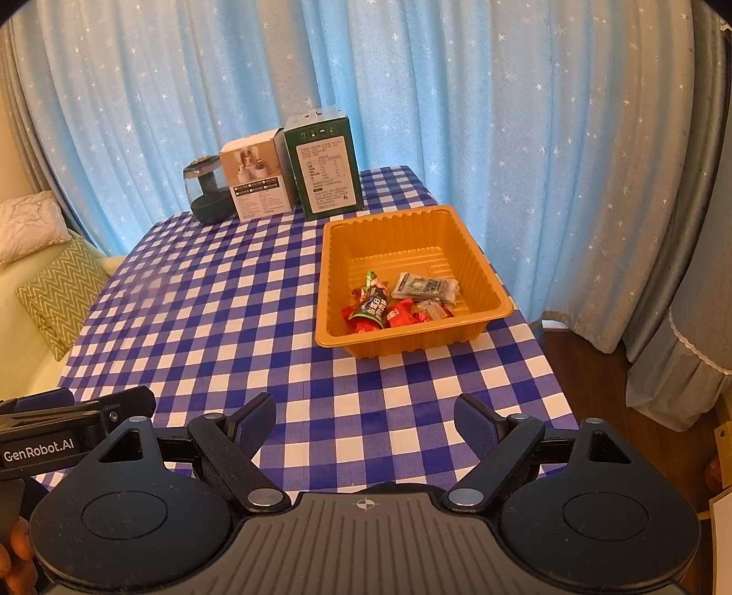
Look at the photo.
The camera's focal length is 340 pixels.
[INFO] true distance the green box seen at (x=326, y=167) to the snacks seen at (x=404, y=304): 35 cm
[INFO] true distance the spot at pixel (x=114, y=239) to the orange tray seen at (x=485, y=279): 167 cm
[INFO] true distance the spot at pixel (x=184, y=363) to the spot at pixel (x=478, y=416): 46 cm
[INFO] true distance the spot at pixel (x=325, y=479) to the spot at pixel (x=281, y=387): 13 cm
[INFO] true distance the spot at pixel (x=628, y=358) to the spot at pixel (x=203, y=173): 163 cm
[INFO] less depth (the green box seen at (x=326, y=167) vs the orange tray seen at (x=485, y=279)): the orange tray
